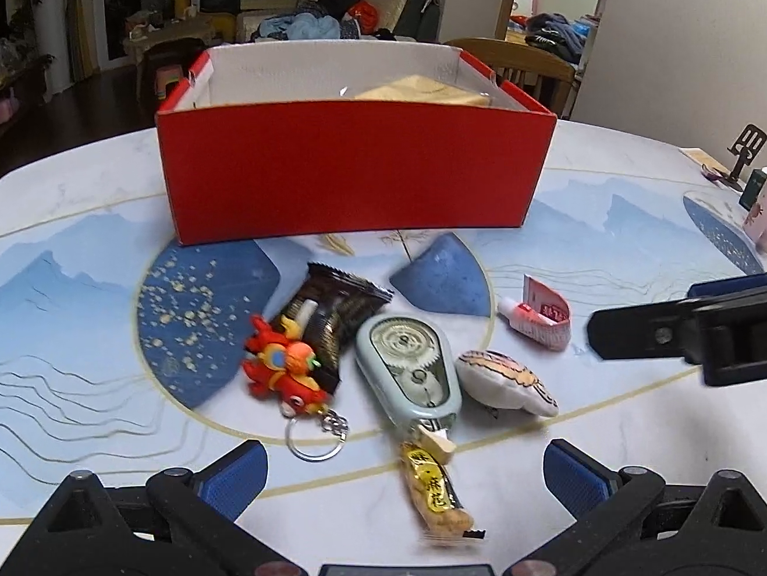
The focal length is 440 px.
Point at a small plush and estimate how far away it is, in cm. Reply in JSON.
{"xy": [504, 383], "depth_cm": 20.0}
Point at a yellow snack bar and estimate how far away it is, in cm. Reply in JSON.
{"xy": [437, 494], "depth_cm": 18.2}
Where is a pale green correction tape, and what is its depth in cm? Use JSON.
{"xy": [411, 366], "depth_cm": 22.3}
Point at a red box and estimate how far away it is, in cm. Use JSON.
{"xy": [352, 170], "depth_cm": 27.9}
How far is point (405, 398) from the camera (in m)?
0.204
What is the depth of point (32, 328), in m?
0.223
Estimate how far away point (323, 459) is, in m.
0.204
